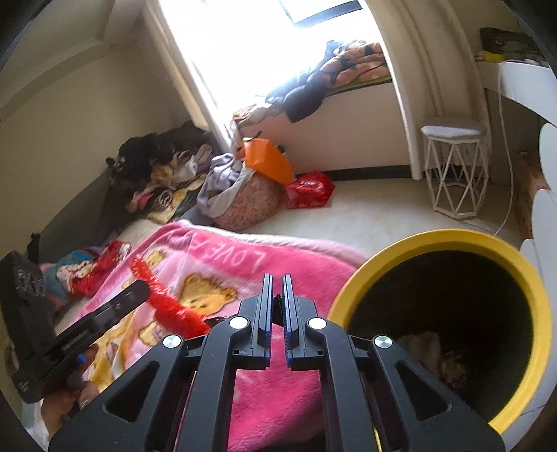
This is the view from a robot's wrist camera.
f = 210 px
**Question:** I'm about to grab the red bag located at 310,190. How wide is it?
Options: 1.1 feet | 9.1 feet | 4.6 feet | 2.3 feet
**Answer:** 1.1 feet

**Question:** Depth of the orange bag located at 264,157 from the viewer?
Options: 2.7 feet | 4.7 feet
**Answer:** 4.7 feet

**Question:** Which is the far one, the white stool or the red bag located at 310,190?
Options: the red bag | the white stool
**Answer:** the red bag

